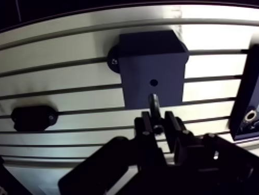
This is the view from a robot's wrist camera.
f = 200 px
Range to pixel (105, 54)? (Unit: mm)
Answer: 283 millimeters
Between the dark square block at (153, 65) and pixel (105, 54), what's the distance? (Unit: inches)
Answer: 3.8 inches
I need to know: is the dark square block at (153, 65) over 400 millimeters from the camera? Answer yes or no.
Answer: No
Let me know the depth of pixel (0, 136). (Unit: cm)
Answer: 40.3 centimeters
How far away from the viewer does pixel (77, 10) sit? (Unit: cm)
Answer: 24.1 centimeters
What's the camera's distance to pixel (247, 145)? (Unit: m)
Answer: 0.444 meters
